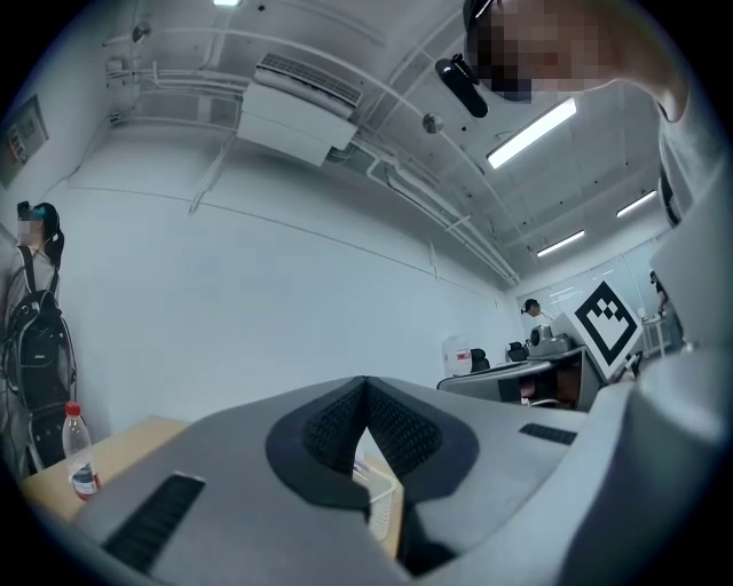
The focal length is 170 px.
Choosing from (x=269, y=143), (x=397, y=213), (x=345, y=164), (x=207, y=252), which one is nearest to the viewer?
(x=207, y=252)

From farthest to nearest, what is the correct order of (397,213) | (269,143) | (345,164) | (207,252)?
(397,213), (345,164), (269,143), (207,252)

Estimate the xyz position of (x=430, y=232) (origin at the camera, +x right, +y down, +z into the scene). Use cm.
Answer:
(109.9, -100.0, 272.0)

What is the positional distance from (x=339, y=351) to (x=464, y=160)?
9.605 feet

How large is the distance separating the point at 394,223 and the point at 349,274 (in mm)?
1155

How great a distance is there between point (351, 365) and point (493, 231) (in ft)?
13.552

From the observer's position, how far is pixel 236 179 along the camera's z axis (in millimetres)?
1166

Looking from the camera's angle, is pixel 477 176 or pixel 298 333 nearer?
pixel 298 333

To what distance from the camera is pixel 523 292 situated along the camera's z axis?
154.70 inches

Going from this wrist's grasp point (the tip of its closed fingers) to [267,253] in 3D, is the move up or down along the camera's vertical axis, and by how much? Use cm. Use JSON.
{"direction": "up", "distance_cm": 33.7}

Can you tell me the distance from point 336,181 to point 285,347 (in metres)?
1.895

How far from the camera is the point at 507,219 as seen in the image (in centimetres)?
313.5

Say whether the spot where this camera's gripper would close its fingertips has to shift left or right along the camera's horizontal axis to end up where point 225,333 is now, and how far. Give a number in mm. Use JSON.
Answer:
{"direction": "left", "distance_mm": 832}

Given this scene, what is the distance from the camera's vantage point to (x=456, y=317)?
228.9 centimetres

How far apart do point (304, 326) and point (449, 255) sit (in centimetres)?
271.2

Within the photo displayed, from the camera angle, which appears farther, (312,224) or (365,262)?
(365,262)

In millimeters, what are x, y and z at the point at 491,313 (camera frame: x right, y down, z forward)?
(2753, 452, 3241)

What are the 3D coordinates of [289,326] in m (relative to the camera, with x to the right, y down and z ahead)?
(-0.499, 0.230, 1.082)

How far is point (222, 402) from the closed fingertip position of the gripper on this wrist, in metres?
1.149

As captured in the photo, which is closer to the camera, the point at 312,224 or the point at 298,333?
the point at 298,333

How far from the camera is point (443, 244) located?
2.883m

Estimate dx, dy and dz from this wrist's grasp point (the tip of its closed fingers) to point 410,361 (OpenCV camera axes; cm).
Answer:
(43.2, 60.8, 145.2)

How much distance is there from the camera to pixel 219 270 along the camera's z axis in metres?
0.927

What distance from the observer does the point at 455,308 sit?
2.356 meters

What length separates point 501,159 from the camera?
125.3 centimetres

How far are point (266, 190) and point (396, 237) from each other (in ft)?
5.060

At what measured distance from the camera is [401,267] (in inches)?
76.62
